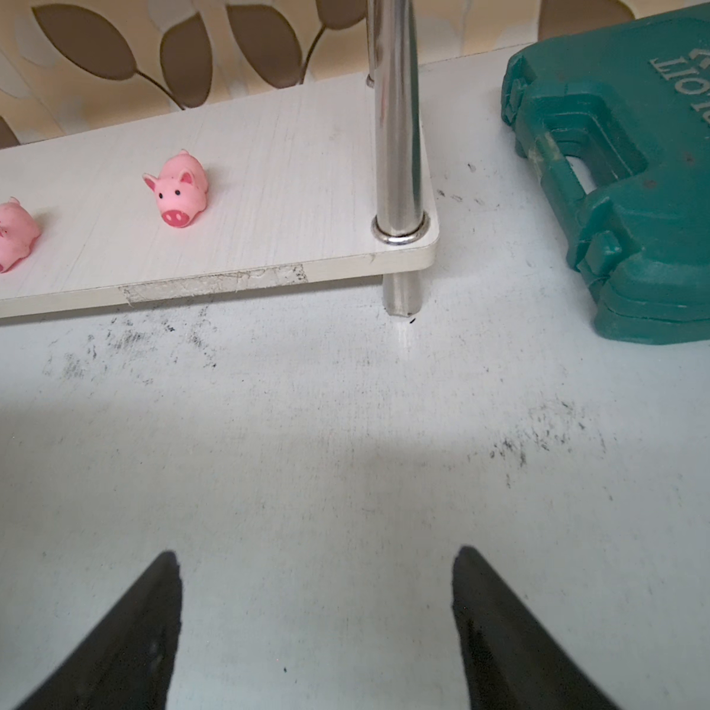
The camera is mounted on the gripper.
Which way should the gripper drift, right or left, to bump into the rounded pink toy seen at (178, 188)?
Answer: left
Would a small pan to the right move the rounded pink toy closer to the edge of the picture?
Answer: yes
